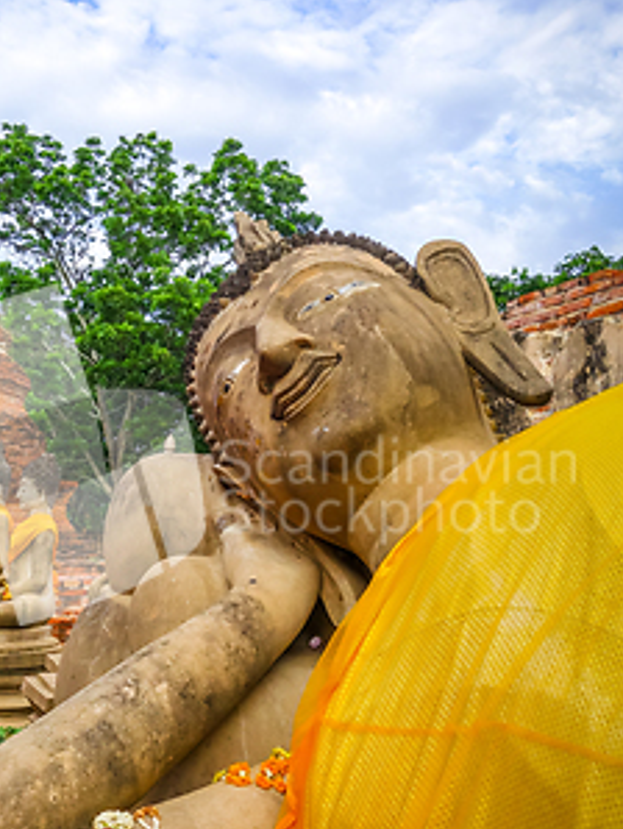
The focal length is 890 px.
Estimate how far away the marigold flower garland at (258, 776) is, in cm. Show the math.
Edge pixels: (214, 776), (286, 788)
Real size ≈ 16.2 cm
Size in the image = √((286 − 214)² + (788 − 776)²) = 73 px
Distance from the camera = focal length × real size ÷ size in the image = 890 × 16.2 ÷ 73 = 197.5 cm
